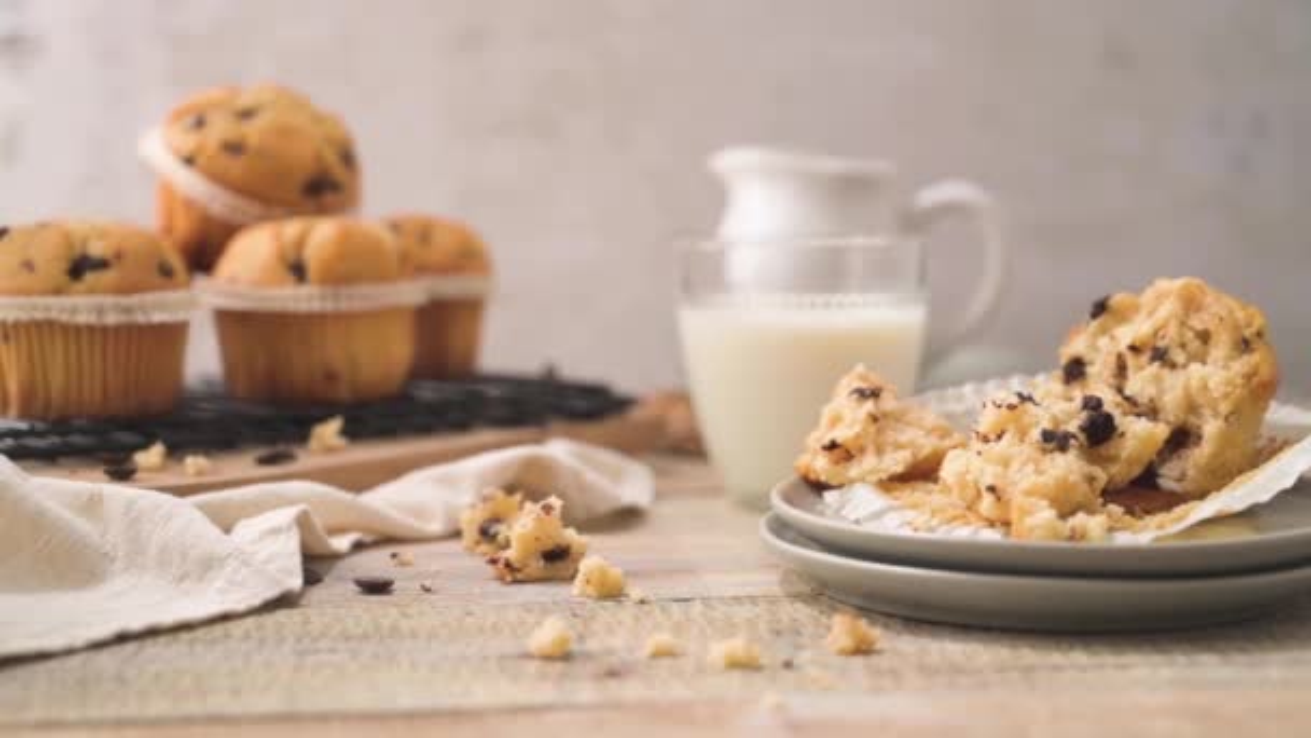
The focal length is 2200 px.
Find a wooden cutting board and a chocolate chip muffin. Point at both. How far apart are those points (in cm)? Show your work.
Wooden cutting board: pixel (369, 456), depth ≈ 65.4 cm
Chocolate chip muffin: pixel (1182, 376), depth ≈ 52.7 cm
Gap in the image plane ≈ 21.2 cm
Depth gap = 65.4 − 52.7 = 12.7 cm
Distance = √(gap in the image plane² + depth gap²) = √(21.2² + 12.7²) = 24.7 cm
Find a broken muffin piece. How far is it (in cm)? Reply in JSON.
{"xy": [1051, 458], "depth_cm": 50.1}
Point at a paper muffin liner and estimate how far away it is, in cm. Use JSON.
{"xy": [313, 296], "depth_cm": 69.3}
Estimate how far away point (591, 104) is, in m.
0.94
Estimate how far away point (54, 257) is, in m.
0.64
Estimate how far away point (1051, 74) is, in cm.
93.3
